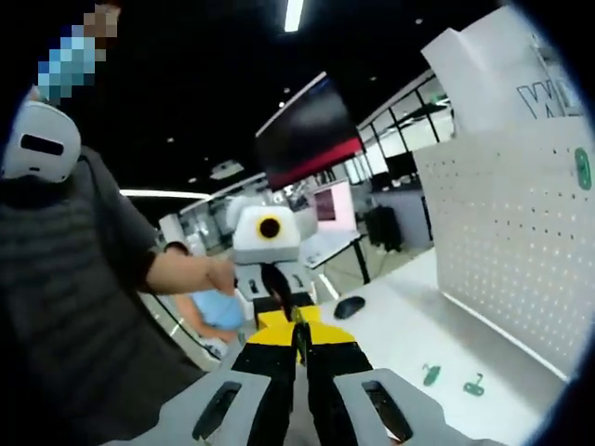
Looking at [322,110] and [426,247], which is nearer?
[322,110]

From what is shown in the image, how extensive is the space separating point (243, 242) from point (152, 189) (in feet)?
16.784

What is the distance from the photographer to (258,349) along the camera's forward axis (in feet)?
0.236

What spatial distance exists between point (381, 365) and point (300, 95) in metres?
0.905

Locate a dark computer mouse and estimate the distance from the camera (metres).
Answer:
(347, 306), 0.534 metres

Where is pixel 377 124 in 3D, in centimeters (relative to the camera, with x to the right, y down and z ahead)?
(198.1, -275.7, 428.7)

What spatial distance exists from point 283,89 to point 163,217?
5.025 metres

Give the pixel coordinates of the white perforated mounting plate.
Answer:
(521, 242)

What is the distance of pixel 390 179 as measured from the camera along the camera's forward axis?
8.820 ft

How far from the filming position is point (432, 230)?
393 mm

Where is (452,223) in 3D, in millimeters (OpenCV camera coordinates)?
(310, -15, 318)

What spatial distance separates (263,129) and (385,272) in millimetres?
1982

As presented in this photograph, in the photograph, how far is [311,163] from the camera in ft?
2.561

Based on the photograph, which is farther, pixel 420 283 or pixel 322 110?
pixel 322 110

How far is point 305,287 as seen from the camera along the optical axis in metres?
0.189

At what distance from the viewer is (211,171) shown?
4840 mm

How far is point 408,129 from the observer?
11.310 ft

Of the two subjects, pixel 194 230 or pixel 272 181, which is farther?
pixel 194 230

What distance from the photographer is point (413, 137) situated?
3.437 meters
